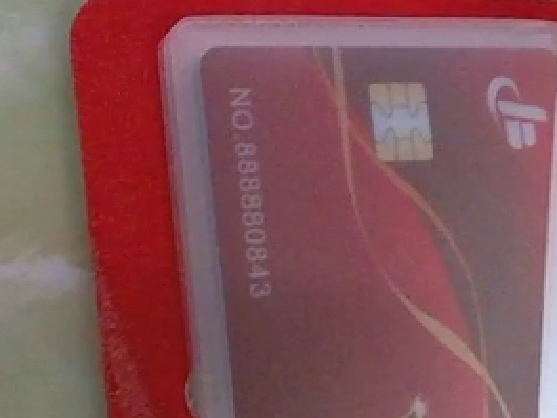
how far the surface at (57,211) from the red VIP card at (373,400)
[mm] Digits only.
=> 48
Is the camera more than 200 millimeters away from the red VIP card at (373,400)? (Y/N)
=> N.
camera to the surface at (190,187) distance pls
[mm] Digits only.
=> 110
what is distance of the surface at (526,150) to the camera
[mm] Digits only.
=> 120
